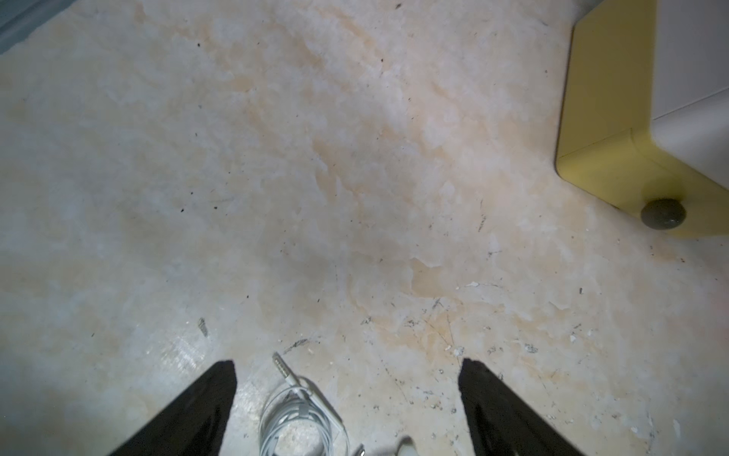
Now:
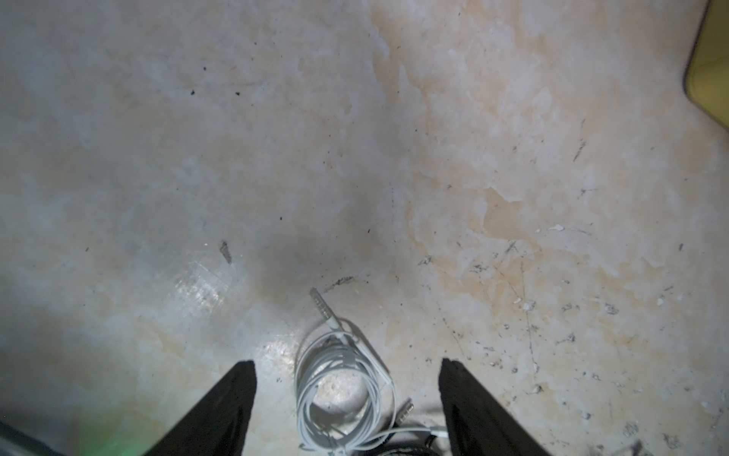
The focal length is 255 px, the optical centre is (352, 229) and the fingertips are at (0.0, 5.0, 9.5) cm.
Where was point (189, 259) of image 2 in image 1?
[173, 336]
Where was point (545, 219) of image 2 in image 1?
[462, 278]
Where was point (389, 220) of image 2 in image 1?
[334, 290]
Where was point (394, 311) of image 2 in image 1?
[343, 365]
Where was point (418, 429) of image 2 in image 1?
out of view
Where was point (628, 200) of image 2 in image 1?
[528, 257]
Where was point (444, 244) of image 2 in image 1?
[380, 305]
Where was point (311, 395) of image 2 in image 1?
[271, 446]
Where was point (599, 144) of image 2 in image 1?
[497, 217]
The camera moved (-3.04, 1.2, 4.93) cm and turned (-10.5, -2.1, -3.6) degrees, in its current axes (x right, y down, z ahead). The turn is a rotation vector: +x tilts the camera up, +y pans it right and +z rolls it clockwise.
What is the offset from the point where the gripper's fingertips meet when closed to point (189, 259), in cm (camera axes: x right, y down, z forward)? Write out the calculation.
Match in image 1: (173, 336)
Lens distortion: small, but non-square pixels can throw off triangulation
Depth by eye: about 13.1 cm
Right of the camera = (x - centre x) * depth / focal length = (189 - 352) * 13.1 / 255 = -8.4 cm
Down from the camera = (y - centre y) * depth / focal length = (259 - 229) * 13.1 / 255 = 1.5 cm
From the fingertips = (right, down, depth) - fingertips = (-8.4, 1.5, 13.1) - (0.0, 5.0, 9.5) = (-8.4, -3.5, 3.6) cm
Between the fingers? no
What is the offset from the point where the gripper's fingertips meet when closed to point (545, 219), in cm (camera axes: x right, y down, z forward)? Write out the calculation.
Match in image 1: (462, 278)
Lens distortion: small
Without the rotation = (462, 278) rotated by (10.5, 2.1, 3.6) degrees = (469, 238)
Shift in x = 469 - 545 = -76 px
Pixels from centre = 469 - 352 = 117 px
Depth = (focal length * move right - pixels from centre * move ahead) / shift = (255 * (-3.04) - 117 * 4.93) / (-76) = (-775.2 - 576.81) / (-76) = -1352.01 / (-76) = 17.8 cm
Right of the camera = (x - centre x) * depth / focal length = (545 - 352) * 17.8 / 255 = 13.5 cm
Down from the camera = (y - centre y) * depth / focal length = (219 - 229) * 17.8 / 255 = -0.7 cm
From the fingertips = (right, down, depth) - fingertips = (13.5, -0.7, 17.8) - (0.0, 5.0, 9.5) = (13.5, -5.7, 8.3) cm
Between the fingers? no
